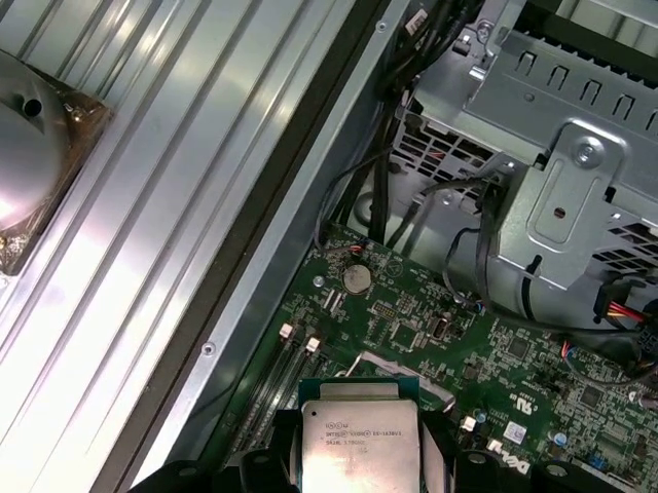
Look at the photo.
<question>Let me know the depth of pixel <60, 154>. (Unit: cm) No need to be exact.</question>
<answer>~31 centimeters</answer>
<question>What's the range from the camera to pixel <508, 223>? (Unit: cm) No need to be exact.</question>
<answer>~21 centimeters</answer>
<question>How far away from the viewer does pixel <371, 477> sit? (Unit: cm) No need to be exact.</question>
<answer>~14 centimeters</answer>
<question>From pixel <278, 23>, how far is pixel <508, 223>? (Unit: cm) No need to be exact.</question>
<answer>~25 centimeters</answer>
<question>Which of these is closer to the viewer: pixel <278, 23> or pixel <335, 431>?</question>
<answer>Pixel <335, 431></answer>
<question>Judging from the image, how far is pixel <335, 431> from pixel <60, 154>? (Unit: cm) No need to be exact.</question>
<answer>~30 centimeters</answer>
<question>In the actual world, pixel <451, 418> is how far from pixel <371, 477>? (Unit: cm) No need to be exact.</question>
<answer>~16 centimeters</answer>
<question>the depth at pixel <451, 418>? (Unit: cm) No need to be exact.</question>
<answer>~28 centimeters</answer>
